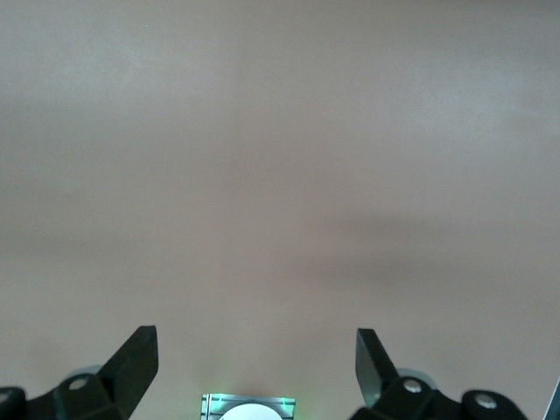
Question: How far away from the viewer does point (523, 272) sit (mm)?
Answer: 666 mm

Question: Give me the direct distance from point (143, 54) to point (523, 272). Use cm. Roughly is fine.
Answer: 80 cm

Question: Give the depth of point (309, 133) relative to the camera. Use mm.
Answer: 575 mm

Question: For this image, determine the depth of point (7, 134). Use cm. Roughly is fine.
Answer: 55 cm

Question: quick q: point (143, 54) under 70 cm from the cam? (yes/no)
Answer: yes

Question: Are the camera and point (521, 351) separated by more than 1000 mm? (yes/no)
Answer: no

